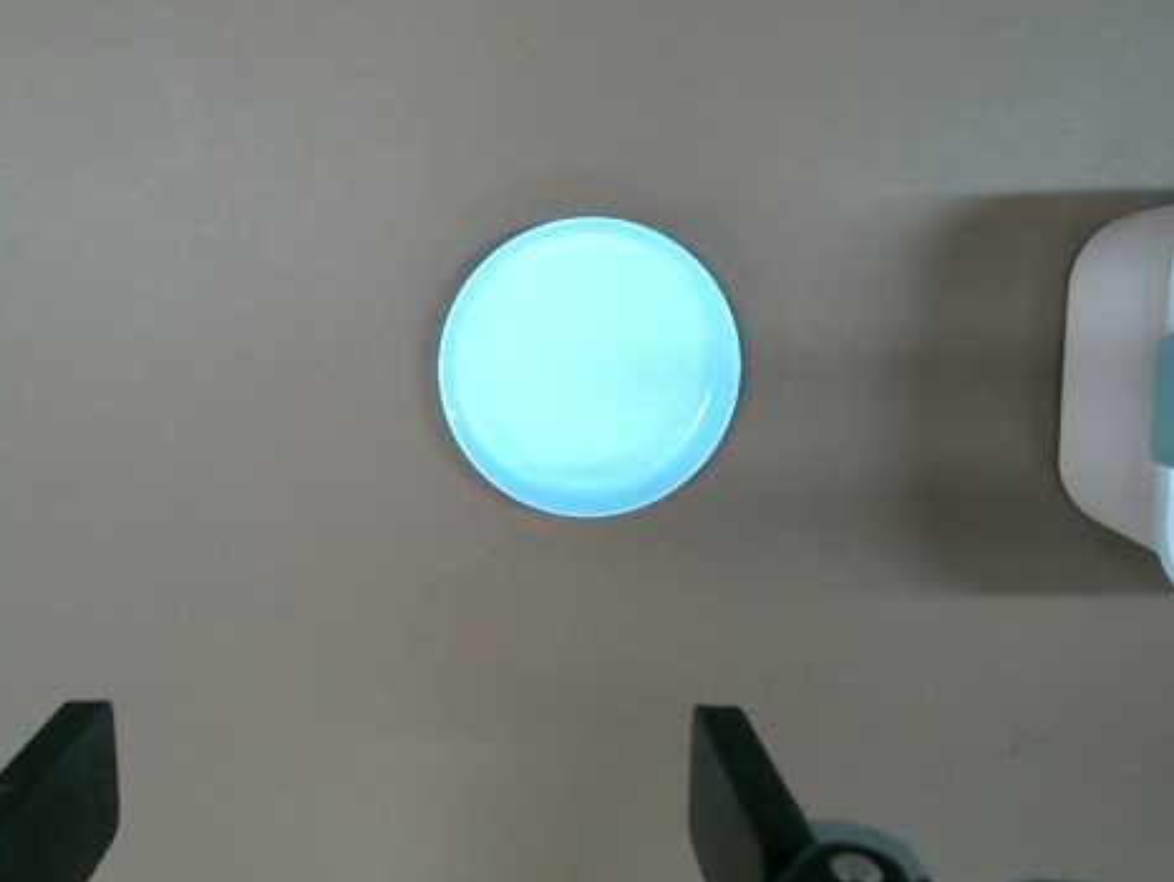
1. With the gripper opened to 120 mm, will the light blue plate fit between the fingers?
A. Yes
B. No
B.
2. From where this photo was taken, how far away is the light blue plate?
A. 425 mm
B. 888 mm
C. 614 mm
C.
